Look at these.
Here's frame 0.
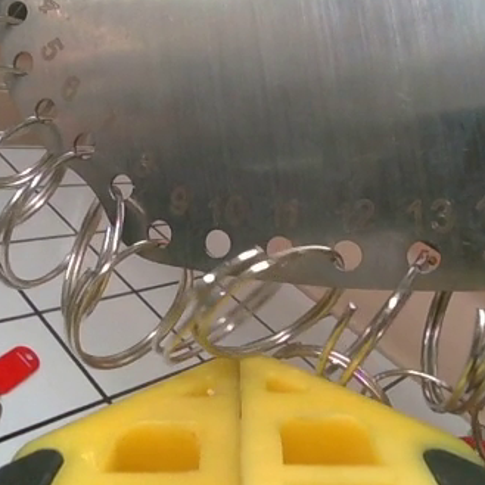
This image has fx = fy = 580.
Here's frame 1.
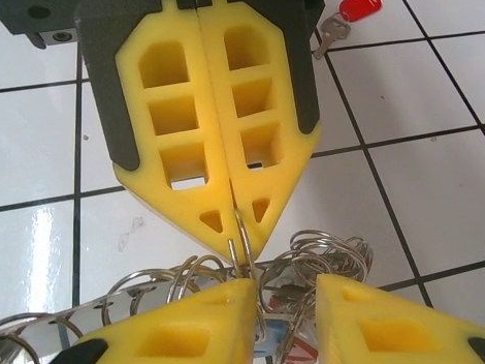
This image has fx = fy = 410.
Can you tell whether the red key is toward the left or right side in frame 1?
right
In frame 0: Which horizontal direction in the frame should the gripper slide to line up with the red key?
left
